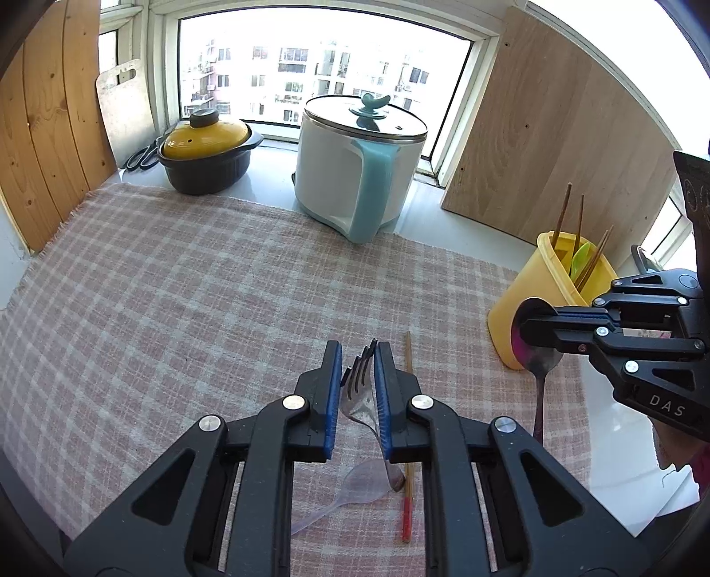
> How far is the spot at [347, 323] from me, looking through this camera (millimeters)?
288 millimeters.
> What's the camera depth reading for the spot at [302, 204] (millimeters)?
376 millimeters.
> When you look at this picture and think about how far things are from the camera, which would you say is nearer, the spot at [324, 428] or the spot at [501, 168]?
The spot at [324, 428].
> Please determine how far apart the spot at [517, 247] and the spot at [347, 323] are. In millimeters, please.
375 millimeters.
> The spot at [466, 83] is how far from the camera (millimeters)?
372 millimeters.
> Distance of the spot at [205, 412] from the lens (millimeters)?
199 millimeters.
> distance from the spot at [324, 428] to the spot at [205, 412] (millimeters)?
196 millimeters.
